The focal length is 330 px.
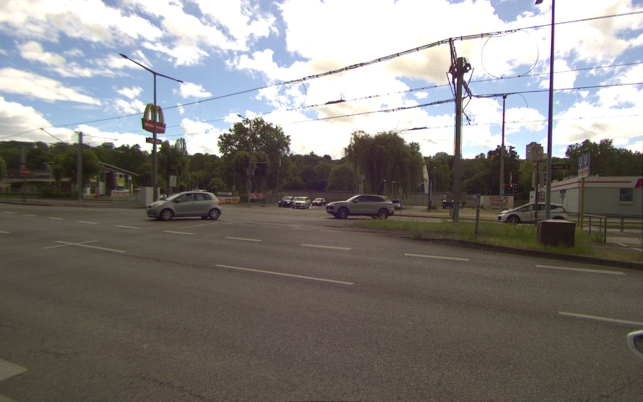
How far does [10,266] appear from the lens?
627cm

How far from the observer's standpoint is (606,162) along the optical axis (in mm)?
70683

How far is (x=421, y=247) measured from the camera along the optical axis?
9.26 meters

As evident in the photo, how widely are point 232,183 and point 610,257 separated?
55242 millimetres

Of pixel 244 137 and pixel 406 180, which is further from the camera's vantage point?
pixel 244 137

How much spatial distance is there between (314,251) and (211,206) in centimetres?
1127

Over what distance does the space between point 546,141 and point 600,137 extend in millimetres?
77435

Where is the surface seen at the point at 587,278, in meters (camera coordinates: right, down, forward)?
(4.98, 1.36, 6.24)

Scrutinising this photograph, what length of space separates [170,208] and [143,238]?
7213 mm

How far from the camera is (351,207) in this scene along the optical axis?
75.2ft

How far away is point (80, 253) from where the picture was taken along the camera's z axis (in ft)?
24.9

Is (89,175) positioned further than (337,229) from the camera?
Yes

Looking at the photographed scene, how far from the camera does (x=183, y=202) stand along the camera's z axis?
17.3m

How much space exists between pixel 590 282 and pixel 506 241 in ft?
12.0

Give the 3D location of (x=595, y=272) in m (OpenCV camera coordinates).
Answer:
(5.54, 1.35, 6.71)

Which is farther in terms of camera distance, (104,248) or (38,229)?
(38,229)

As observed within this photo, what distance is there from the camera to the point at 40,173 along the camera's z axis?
78.4 m

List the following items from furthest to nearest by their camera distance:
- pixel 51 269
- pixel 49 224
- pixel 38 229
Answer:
1. pixel 49 224
2. pixel 38 229
3. pixel 51 269

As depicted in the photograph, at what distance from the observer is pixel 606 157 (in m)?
70.7

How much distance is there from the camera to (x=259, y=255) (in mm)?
7971

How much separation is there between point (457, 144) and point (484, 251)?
8627 mm

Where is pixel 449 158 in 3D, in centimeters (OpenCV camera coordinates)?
(619, -214, 1622)

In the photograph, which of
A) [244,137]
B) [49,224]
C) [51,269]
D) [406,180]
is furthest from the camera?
[244,137]
